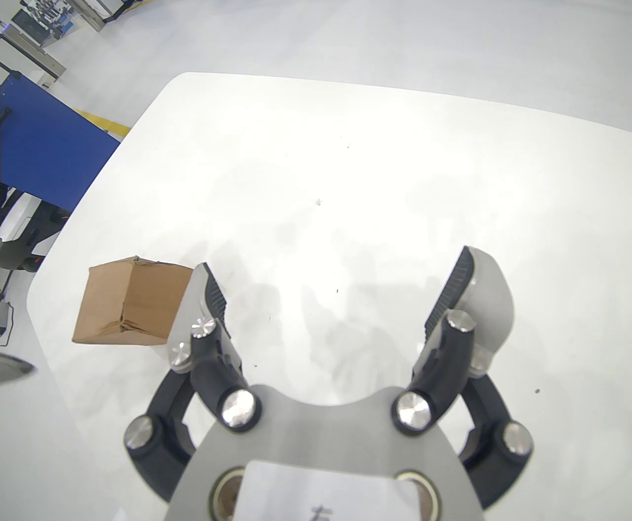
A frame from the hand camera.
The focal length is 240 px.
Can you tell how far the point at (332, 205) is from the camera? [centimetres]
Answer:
27.0 cm
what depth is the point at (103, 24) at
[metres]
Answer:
3.656 m
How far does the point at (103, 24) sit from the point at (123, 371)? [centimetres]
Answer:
646.8 cm
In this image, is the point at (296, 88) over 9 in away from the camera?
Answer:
yep
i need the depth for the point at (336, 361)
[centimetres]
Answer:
21.3 cm
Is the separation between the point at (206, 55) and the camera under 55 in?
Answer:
nope
